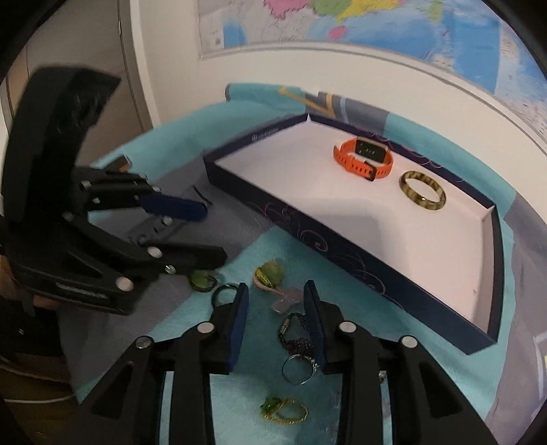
- Can you measure point (135, 111) to point (226, 318)? Give it in millimeters. Just the number.
= 1433
- Which is nearer in depth, point (202, 267) or point (250, 405)?
= point (250, 405)
- distance camera point (226, 318)
Give it in millimeters. Just the number.
= 86
- What's the z-distance of point (135, 111) from the camera? Give it in millimeters. Just the number.
= 918
- Please estimate how far point (202, 267) lies from point (119, 324). Give it in millimeters. Just the number.
= 89
